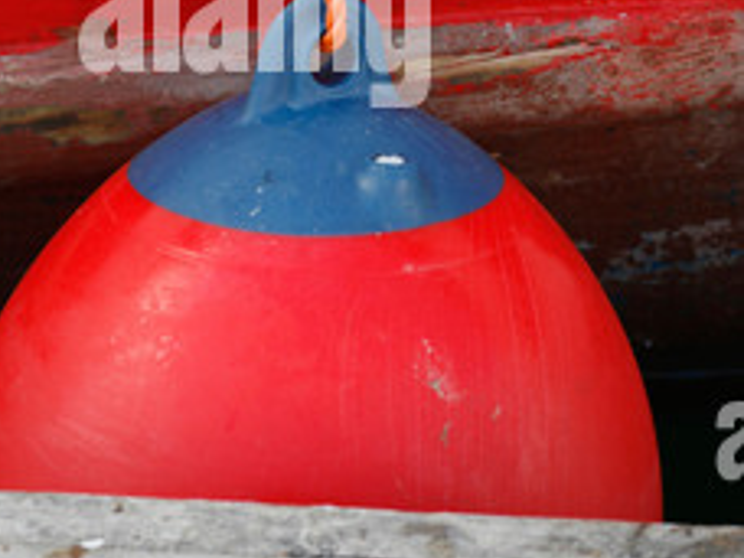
I need to know which is nearer the camera, the blue top of buoy at (318, 145) or the spot at pixel (719, 425). The blue top of buoy at (318, 145)
Is the gap between the camera and the spot at pixel (298, 412) smaller than 200 cm? Yes
The spot at pixel (354, 416) is how far from the camera? 122 cm
